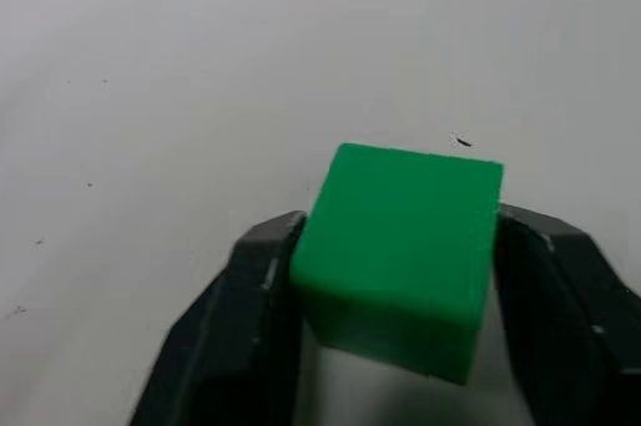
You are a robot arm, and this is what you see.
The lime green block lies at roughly 7 cm from the camera.
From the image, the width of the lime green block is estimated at 3 cm.
